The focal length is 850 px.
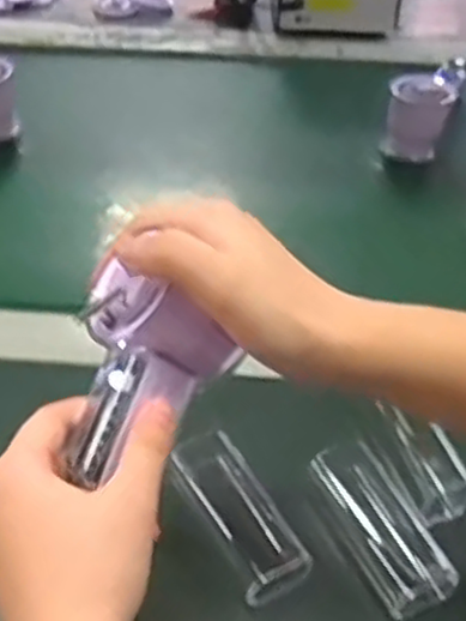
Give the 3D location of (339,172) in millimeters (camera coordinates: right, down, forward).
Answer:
(90, -117, 749)

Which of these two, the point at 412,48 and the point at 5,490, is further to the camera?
the point at 412,48

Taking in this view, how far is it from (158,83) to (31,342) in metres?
0.373

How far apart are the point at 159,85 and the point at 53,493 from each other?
1.938 ft

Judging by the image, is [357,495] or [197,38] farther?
[197,38]

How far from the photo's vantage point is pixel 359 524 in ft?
1.586

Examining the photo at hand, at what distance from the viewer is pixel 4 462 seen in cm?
33.7

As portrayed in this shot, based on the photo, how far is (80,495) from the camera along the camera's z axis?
0.330m

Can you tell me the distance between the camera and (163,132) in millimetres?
788

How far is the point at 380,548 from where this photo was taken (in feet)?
1.563

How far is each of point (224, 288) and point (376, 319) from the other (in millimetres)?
67

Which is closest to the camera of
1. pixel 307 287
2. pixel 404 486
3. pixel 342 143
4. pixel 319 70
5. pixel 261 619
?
pixel 307 287

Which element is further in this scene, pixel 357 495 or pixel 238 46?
pixel 238 46

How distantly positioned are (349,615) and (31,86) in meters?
0.609

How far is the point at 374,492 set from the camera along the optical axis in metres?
0.497

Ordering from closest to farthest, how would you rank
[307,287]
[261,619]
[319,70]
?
[307,287] < [261,619] < [319,70]

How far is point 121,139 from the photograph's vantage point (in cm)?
79.6

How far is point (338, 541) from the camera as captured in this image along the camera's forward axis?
479mm

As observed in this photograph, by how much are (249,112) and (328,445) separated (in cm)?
37.9

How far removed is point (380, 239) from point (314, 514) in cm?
30.5

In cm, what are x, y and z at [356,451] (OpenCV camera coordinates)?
(7.3, 8.4, 50.8)

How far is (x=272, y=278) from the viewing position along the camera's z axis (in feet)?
1.163

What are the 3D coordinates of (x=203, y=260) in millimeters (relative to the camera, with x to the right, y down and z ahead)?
(-12, -19, 340)
